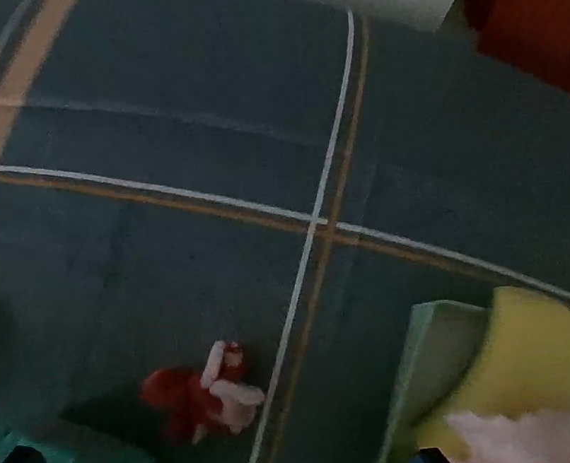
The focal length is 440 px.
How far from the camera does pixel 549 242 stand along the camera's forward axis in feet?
0.760

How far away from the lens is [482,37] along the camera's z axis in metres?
0.331

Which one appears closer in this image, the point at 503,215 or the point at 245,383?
the point at 245,383

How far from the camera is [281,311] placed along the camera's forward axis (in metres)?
0.211

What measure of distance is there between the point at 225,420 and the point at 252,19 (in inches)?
9.44

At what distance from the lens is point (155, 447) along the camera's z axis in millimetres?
189

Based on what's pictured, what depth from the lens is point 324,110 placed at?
24.2 centimetres

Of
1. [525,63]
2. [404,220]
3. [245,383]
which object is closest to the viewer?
[245,383]

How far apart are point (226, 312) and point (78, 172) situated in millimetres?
116

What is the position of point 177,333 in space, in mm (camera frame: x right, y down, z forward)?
(-53, 50, 205)

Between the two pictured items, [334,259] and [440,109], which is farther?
[440,109]

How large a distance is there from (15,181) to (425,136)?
0.239 metres

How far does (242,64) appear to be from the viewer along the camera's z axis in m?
0.248

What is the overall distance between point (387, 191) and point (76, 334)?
181mm

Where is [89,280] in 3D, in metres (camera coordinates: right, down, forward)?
(-0.101, 0.023, 0.209)

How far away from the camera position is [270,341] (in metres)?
0.207

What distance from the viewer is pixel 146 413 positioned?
194 millimetres

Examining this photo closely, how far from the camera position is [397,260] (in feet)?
0.726

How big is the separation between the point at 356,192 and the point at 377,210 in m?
0.014

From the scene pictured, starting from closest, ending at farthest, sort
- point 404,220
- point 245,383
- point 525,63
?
1. point 245,383
2. point 404,220
3. point 525,63

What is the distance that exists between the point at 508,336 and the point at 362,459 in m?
0.097

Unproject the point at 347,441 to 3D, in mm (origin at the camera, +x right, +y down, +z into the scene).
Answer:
(34, 102, 196)

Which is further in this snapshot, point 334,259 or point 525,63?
point 525,63
